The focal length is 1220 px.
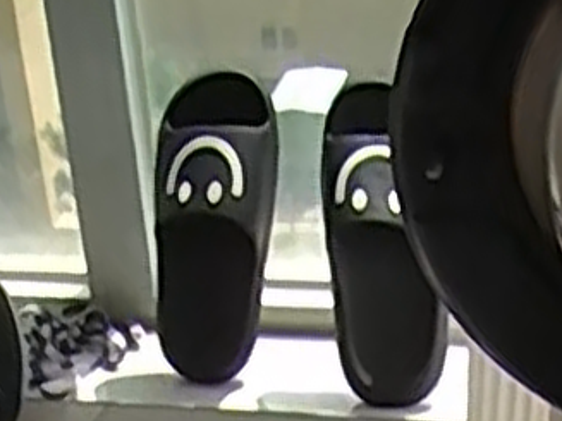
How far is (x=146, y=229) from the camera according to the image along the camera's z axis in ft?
3.587

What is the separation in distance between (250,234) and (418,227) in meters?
0.230

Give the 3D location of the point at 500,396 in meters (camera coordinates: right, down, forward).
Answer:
(0.166, 0.141, 0.936)

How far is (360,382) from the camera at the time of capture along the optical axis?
3.364 feet

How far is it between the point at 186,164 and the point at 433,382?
0.279 meters

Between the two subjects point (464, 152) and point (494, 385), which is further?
point (494, 385)

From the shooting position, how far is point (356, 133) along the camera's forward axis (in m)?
1.100

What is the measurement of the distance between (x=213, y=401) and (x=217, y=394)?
0.010 metres

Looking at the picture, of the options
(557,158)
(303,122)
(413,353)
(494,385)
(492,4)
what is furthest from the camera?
(303,122)

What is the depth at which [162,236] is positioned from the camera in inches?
41.92

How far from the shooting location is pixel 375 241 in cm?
102.7

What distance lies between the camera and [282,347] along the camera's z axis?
1.078 meters

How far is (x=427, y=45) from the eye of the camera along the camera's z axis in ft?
2.719

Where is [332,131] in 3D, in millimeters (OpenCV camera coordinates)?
(46, -70, 1090)

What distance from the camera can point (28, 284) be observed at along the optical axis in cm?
116.0

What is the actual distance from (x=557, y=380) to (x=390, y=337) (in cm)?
17.8

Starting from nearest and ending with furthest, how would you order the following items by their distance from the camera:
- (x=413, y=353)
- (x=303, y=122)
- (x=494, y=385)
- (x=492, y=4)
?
(x=492, y=4), (x=494, y=385), (x=413, y=353), (x=303, y=122)

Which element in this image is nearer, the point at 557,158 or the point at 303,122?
the point at 557,158

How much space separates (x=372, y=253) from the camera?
3.349 ft

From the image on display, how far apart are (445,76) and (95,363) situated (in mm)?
438

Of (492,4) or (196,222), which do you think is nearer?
(492,4)

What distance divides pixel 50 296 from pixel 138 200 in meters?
0.152

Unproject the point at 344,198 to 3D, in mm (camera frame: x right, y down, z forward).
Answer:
(52, -10, 1015)
